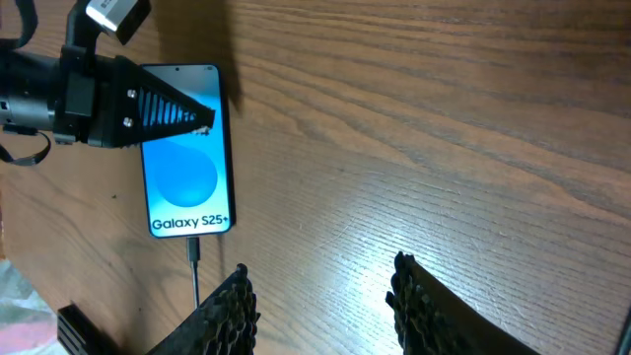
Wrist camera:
[request] How far does the hand have to reach forward to get level with the phone? Measure in inches.
[reply] about 7.7 inches
[request] Which way should the end effector shift to line up with the phone, left or right?
[reply] left
